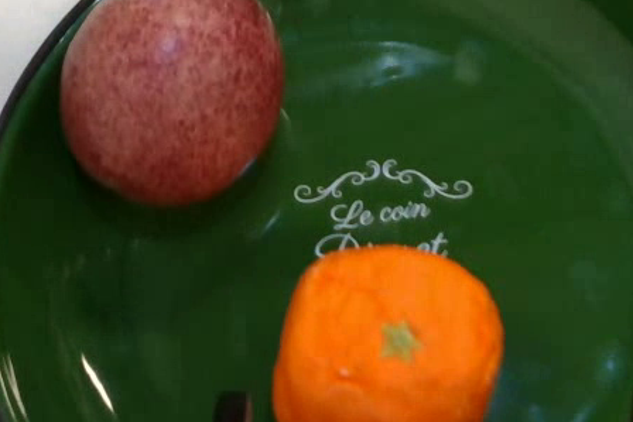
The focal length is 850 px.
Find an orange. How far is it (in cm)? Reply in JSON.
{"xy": [390, 343], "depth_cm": 20.0}
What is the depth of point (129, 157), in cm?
22.7
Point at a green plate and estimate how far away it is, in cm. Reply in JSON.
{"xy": [507, 91], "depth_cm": 26.5}
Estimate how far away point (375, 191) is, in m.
0.262
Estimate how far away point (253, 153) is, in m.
0.241
